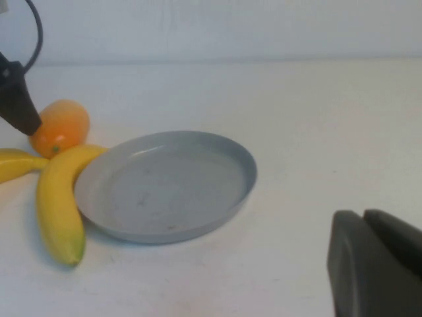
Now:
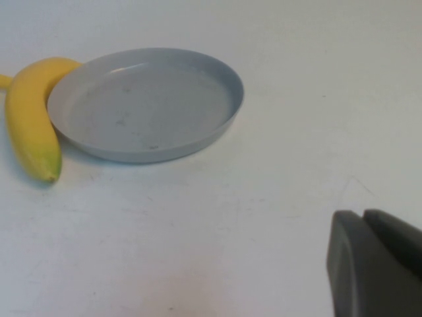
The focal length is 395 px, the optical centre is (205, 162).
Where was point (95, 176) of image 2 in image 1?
[116, 257]
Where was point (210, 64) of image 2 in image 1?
[224, 144]
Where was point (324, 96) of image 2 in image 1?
[336, 171]
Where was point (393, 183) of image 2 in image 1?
hidden
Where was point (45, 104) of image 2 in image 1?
[73, 188]
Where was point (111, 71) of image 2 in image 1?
[134, 154]
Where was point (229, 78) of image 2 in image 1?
[243, 158]
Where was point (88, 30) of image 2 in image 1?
[114, 115]
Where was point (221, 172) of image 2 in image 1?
[236, 251]
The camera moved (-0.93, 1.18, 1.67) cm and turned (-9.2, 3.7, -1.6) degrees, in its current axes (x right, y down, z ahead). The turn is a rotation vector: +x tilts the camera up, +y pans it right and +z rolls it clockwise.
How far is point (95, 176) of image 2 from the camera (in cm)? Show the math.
Same point in image 1: (116, 257)
Lens distortion: small
Without the rotation = (116, 257) rotated by (9.2, -3.7, 1.6) degrees = (90, 190)
Shift in y = 190 − 176 = 14 px
Pixels from centre = 190 − 162 = 28 px
Depth = (focal length × move down − pixels from centre × move ahead) / shift = (395 × 1.18 − 28 × 1.67) / 14 = (466.1 − 46.76) / 14 = 419.34 / 14 = 30.0 cm
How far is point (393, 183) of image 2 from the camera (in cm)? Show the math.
Same point in image 1: hidden, so can't triangulate
Depth by eye ≈ 29.9 cm
